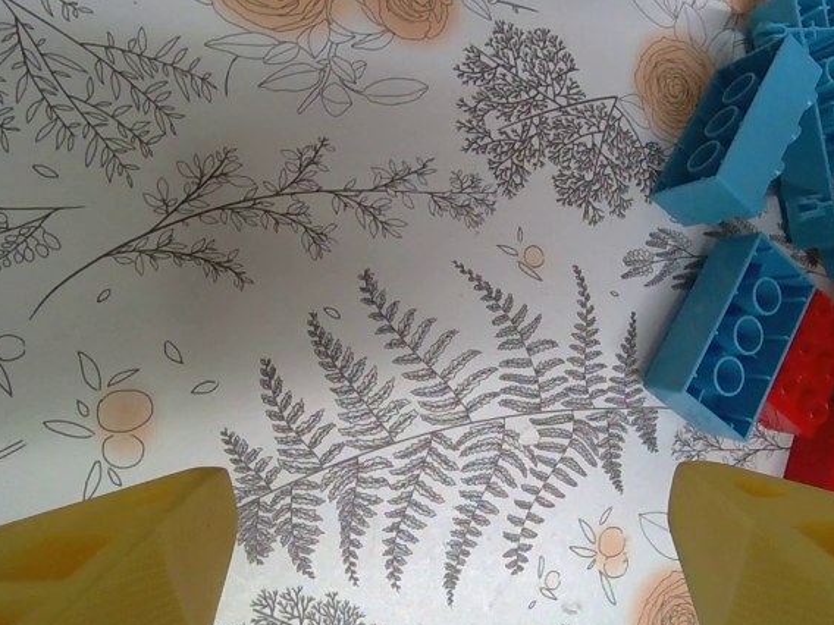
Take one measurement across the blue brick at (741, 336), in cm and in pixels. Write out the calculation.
Actual size: about 3.7 cm
Opposite edges: (681, 308), (783, 357)
Apparent size = sqrt((783 - 681)^2 + (357 - 308)^2) = 113 px
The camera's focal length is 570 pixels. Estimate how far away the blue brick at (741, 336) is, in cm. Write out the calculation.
Depth = focal length * actual size / apparent size = 570 * 3.7 / 113 = 18.7 cm
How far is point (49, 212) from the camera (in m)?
0.141
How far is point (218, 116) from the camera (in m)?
0.157
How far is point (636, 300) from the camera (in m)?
0.201
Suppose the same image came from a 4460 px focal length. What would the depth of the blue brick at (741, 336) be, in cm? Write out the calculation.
Depth = focal length * actual size / apparent size = 4460 * 3.7 / 113 = 146.0 cm
